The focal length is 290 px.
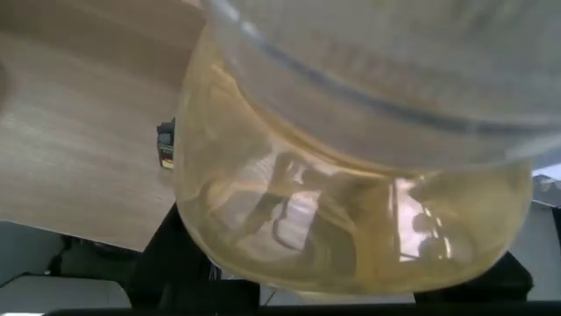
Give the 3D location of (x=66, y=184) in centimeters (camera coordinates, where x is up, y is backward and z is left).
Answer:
(-4.0, -40.8, 30.5)

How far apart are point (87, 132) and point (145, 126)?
8.3cm

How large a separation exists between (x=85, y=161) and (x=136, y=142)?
2.96 inches

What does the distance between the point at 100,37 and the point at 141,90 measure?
127mm

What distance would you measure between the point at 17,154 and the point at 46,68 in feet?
0.490

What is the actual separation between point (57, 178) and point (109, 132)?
3.77 inches

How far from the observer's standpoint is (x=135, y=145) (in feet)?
1.506

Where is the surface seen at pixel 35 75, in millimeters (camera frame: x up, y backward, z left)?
(127, -447, 383)

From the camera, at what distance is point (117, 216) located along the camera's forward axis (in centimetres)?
41.5

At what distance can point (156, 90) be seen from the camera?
504 mm

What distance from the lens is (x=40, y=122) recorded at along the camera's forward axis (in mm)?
426

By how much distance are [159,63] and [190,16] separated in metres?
0.137

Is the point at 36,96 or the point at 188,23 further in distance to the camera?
the point at 188,23

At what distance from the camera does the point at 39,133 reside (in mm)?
420

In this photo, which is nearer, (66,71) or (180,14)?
(66,71)

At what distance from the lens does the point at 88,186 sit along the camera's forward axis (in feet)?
1.366

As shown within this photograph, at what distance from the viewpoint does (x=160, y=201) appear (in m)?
0.441

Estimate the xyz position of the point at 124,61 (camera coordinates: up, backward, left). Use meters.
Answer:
(0.168, -0.504, 0.274)

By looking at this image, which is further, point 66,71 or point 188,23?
point 188,23

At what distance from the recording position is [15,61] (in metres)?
0.445

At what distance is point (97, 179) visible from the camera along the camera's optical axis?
424 mm
